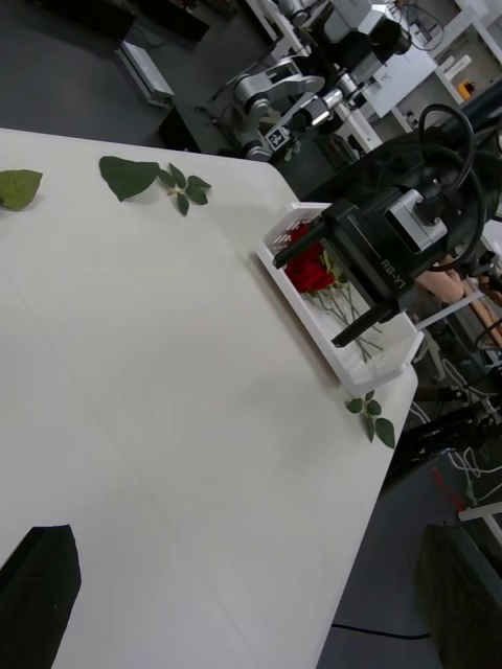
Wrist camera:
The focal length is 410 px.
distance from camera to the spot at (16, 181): 44.6 centimetres
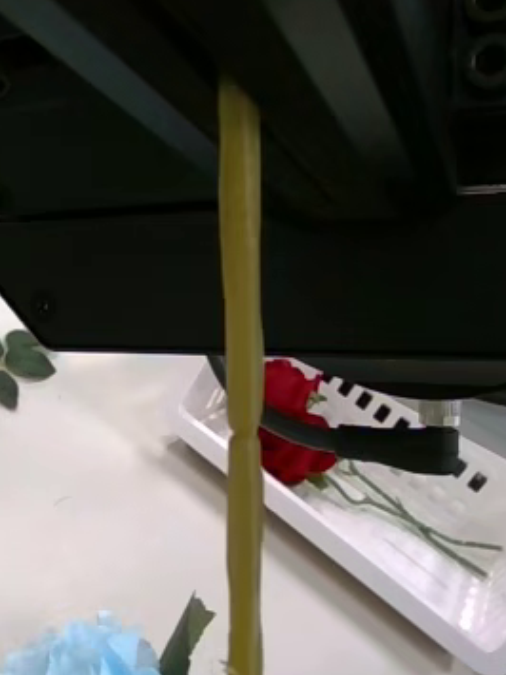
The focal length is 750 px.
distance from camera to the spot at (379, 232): 8.6 centimetres
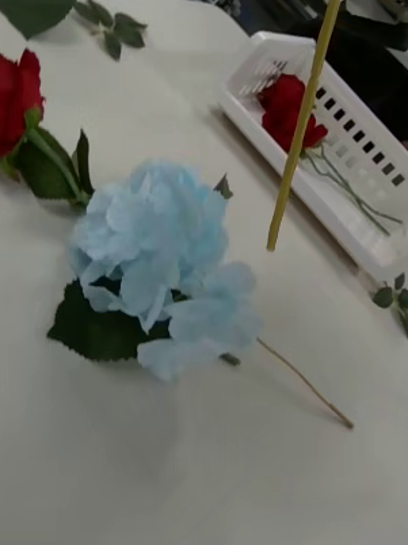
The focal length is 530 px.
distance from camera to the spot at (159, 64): 69.9 centimetres
